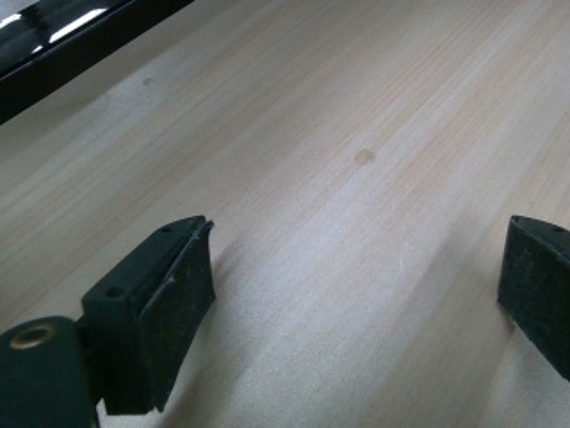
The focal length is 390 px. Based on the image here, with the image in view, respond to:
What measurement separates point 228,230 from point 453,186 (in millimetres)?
70

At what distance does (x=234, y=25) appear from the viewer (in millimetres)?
161

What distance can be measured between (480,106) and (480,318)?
77mm

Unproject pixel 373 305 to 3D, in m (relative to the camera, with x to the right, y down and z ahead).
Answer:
(0.024, 0.025, 0.102)

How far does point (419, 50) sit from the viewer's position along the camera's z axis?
147mm

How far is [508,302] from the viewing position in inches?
3.59

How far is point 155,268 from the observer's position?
7.1 centimetres

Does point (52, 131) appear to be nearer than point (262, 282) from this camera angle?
No

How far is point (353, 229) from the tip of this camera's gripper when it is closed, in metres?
0.003

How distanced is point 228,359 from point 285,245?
0.034 metres

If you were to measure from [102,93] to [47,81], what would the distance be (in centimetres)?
1.9

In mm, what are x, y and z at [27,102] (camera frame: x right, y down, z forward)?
(-89, -39, 143)

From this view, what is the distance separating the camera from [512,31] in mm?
149

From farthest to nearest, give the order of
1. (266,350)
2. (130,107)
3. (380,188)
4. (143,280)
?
(130,107)
(380,188)
(266,350)
(143,280)

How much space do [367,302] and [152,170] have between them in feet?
0.259

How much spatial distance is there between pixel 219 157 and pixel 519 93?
0.359 feet

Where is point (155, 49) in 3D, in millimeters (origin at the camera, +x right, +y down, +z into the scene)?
(-50, -65, 156)

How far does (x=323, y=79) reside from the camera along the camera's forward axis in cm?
14.3

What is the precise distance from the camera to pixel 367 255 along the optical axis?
10.9 centimetres

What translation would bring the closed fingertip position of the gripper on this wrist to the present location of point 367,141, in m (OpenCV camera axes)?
(0.008, -0.032, 0.016)

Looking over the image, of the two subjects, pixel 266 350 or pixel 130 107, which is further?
pixel 130 107

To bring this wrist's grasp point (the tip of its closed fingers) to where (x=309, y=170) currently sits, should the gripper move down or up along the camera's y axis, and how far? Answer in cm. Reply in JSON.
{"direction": "up", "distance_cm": 2.2}

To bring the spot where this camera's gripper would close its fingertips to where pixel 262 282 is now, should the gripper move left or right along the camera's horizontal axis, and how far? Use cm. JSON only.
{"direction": "left", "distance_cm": 2.6}

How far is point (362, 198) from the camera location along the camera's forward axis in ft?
0.386

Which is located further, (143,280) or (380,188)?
(380,188)

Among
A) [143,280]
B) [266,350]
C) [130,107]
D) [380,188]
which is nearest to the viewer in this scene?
[143,280]

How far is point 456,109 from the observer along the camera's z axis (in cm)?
13.2
